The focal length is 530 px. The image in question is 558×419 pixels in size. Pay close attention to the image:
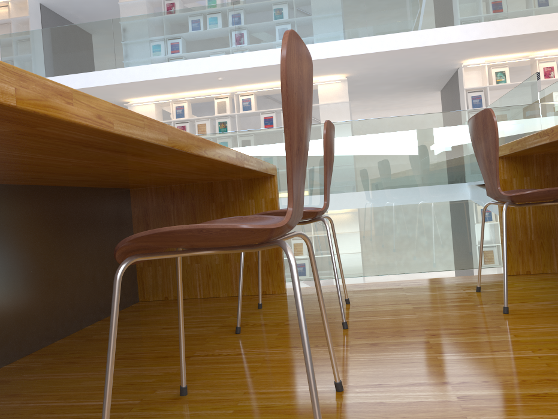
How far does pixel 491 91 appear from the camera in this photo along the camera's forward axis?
10753 mm

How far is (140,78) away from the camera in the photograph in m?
7.59

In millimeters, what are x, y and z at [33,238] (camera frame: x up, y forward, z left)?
(-98, 1805, 834)

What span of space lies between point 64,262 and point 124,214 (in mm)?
575

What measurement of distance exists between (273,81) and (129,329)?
6.82 meters

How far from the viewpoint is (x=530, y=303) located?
1.89m

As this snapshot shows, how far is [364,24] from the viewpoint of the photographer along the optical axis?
7.22 m

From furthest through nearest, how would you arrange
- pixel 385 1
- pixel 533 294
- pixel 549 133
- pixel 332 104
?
pixel 332 104 > pixel 385 1 > pixel 533 294 > pixel 549 133

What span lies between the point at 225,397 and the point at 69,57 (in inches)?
307

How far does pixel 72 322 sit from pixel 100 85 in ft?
20.9

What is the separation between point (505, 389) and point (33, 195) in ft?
5.09

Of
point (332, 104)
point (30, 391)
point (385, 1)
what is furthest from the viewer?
point (332, 104)

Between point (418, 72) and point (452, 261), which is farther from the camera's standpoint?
point (418, 72)

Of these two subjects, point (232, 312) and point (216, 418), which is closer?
point (216, 418)

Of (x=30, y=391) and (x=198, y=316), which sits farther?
(x=198, y=316)

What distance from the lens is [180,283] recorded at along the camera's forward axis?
1.18 metres

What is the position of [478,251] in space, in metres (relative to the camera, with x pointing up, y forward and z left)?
(-0.20, 2.56, -0.96)

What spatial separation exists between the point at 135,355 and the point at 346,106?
23.7 feet

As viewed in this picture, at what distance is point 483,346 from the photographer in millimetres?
1428

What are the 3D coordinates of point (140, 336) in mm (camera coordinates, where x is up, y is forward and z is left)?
(-445, 1862, 485)

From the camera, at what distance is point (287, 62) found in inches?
31.0

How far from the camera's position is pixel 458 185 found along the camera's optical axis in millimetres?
2564

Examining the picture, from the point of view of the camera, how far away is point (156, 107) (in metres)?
8.89
